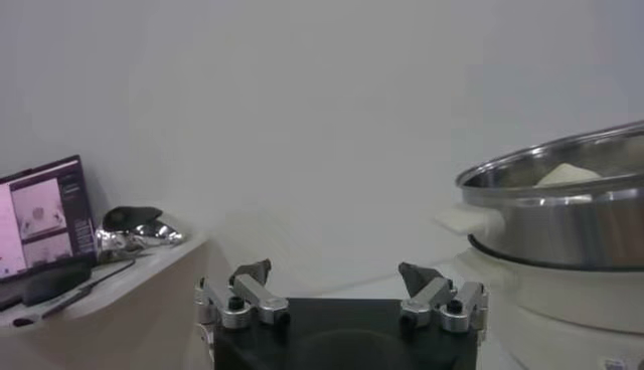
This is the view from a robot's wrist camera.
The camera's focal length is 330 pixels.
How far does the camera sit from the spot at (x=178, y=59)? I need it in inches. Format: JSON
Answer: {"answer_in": 27.8}
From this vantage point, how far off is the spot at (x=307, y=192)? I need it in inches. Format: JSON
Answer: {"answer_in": 28.1}
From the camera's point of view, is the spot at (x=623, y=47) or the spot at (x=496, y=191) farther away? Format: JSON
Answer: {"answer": "spot at (x=623, y=47)"}
